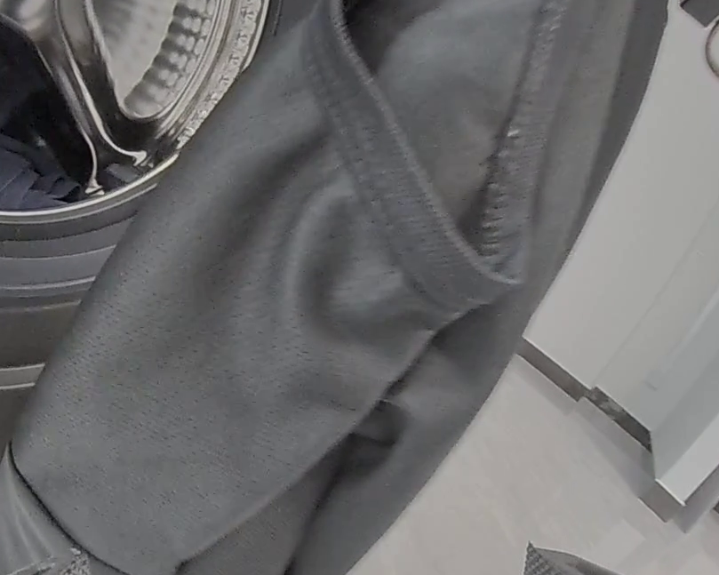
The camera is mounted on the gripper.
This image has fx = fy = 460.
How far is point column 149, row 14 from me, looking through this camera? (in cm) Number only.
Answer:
44.3
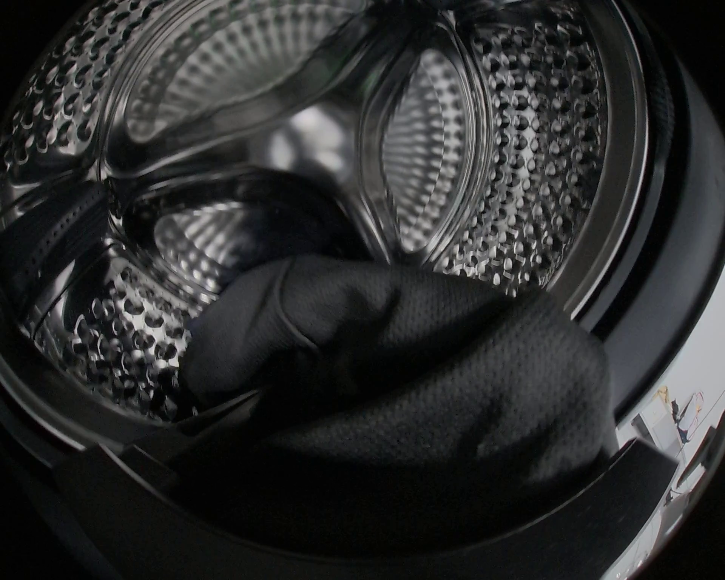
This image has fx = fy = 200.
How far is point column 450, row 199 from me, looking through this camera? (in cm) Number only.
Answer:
27.3
